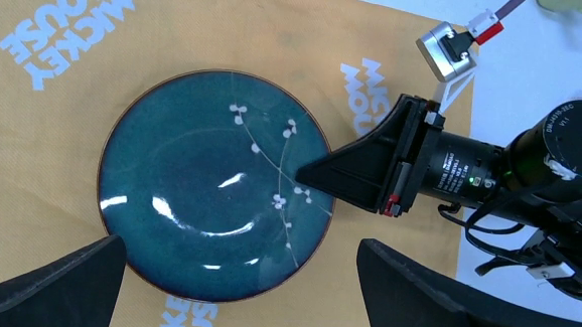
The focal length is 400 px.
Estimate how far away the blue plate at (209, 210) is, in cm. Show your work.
Actual size ≈ 21.6 cm
Opposite edges: (205, 72), (223, 301)
Size in the image = √((223 - 205)² + (301 - 72)²) = 230 px
Distance from the camera = focal length × actual size / size in the image = 400 × 21.6 / 230 = 37.6 cm
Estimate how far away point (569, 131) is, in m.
0.242
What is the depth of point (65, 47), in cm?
35.9
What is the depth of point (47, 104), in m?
0.356
